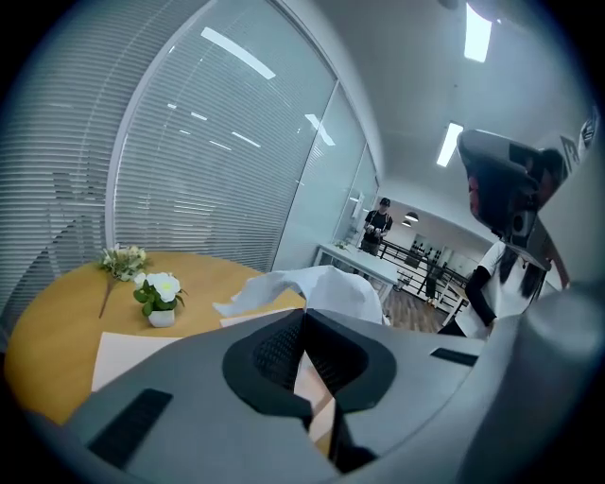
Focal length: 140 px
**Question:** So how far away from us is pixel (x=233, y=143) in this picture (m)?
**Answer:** Roughly 0.630 meters.

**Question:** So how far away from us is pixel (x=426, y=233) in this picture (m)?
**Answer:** Roughly 4.320 meters.

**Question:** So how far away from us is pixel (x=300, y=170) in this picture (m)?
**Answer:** Roughly 1.095 meters.

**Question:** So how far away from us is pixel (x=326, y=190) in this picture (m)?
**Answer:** Roughly 1.527 meters.

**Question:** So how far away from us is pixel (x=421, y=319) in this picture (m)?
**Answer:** Roughly 2.039 meters.

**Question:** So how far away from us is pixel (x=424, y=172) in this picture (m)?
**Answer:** Roughly 3.048 meters.

